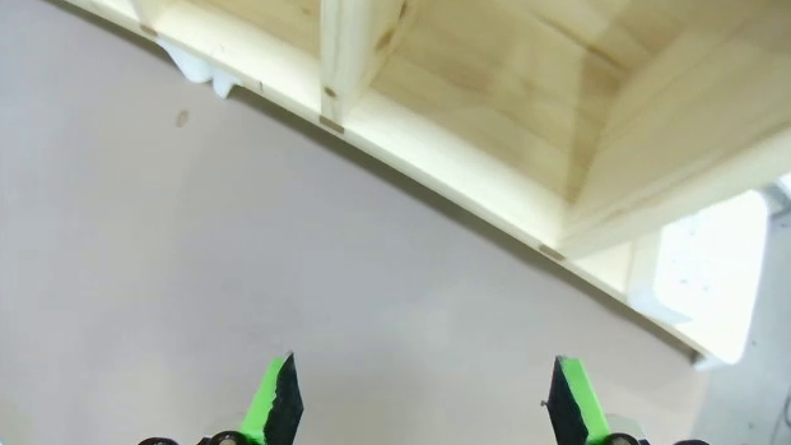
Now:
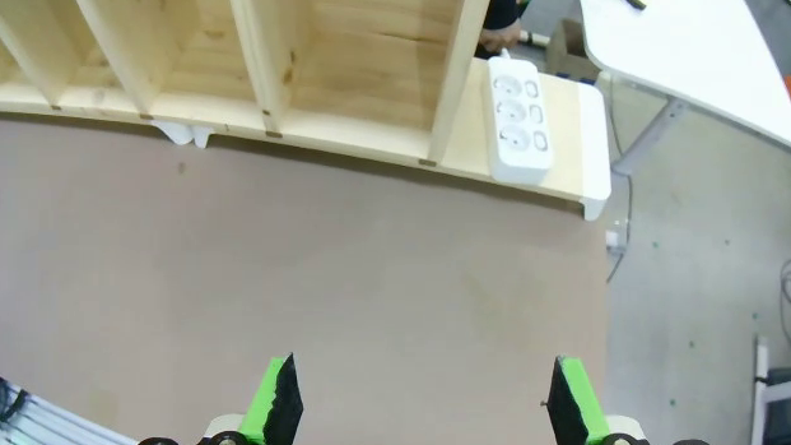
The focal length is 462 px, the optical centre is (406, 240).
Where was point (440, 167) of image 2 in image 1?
[567, 263]
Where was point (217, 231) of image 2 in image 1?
[205, 238]
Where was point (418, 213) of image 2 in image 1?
[504, 306]
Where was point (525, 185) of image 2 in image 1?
[659, 322]
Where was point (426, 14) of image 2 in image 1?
[622, 23]
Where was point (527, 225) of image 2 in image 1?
[633, 361]
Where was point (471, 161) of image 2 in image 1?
[608, 265]
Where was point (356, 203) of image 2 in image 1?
[422, 263]
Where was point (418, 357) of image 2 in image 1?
out of view
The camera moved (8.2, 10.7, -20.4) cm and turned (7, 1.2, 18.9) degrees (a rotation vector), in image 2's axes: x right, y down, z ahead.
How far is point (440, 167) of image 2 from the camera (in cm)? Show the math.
Match in image 1: (567, 263)
Lens distortion: small
Corrected for the turn = (567, 263) rotated by (-7, -1.2, -18.9) degrees = (565, 267)
Parallax in x = 565 − 440 = 125 px
Pixels from centre = 565 − 406 = 159 px
Depth = (focal length × move right − pixels from centre × move ahead) / parallax = (462 × 8.2 − 159 × (-20.4)) / 125 = (3788.4 − (-3243.6)) / 125 = 7032 / 125 = 56.3 cm
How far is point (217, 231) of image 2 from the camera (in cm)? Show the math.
Match in image 1: (205, 238)
Lens distortion: too large to triangulate
Estimated depth ≈ 55.0 cm
